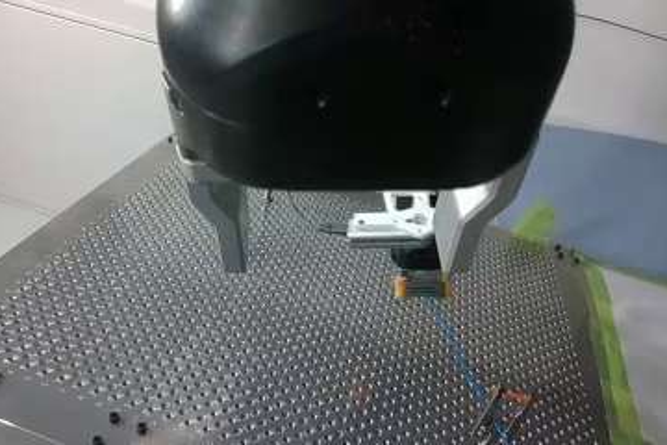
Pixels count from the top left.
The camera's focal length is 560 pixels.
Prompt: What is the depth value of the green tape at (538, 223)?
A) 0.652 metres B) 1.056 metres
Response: B

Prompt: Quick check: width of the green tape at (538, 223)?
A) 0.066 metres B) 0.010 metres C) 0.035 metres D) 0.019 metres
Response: A

